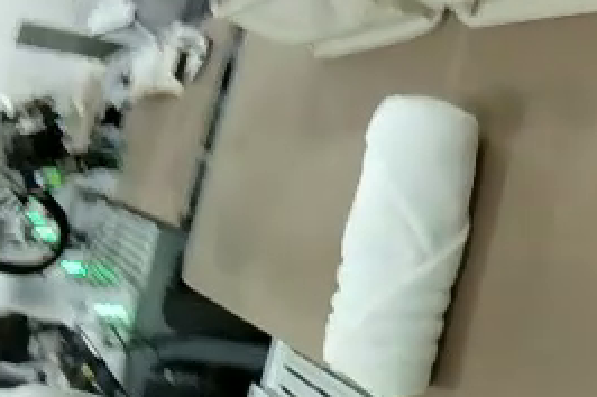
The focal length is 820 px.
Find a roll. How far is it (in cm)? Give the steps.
Pixel: (407, 229)
Endpoints: (370, 391), (436, 100)
Apparent size = √((436 − 370)² + (391 − 100)²) = 298 px
True size ≈ 21.1 cm
Depth = focal length × true size ÷ apparent size = 820 × 21.1 ÷ 298 = 58.1 cm
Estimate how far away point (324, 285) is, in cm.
79.5
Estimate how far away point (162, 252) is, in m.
2.069
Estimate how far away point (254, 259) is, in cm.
97.0
